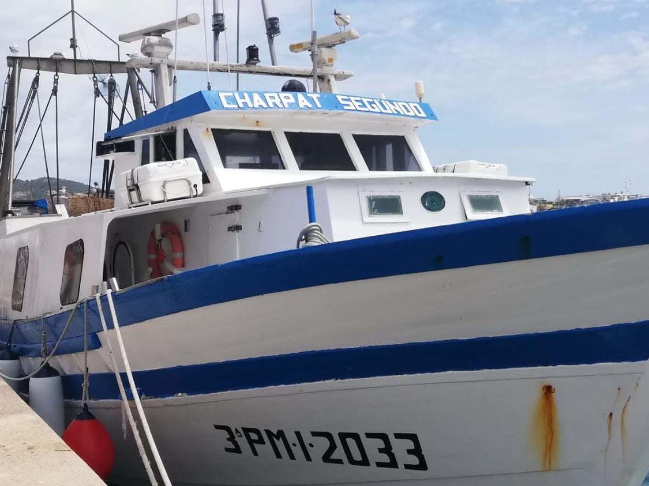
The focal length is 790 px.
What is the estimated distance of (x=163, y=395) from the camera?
6.65 metres

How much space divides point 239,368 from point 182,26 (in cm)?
572

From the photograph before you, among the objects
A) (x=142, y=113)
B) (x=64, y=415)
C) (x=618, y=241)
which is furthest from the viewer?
(x=142, y=113)

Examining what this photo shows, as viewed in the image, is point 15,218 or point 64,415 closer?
point 64,415

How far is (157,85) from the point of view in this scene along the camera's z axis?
1014 centimetres

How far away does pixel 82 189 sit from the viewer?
1860 cm

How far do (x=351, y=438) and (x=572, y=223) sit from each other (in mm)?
2131

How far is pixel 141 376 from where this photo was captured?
22.7ft

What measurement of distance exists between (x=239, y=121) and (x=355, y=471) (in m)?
3.84

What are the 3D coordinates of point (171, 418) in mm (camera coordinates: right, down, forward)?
(-1325, 1513, 6710)

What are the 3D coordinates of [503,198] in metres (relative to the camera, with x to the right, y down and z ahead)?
(1.69, -0.41, 7.70)

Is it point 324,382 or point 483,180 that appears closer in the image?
point 324,382

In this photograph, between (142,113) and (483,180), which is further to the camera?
(142,113)

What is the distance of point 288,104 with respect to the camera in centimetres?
800

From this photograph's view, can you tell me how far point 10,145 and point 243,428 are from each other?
10651 millimetres

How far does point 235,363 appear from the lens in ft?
19.7

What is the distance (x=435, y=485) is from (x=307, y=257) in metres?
1.79

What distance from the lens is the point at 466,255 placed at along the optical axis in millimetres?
4803

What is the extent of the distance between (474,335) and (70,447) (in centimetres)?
362

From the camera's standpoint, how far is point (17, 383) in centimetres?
920

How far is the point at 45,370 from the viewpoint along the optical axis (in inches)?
331

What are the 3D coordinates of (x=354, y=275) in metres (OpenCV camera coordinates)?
(0.19, 0.21, 5.17)

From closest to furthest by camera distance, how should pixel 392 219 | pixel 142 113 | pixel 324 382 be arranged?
pixel 324 382 → pixel 392 219 → pixel 142 113
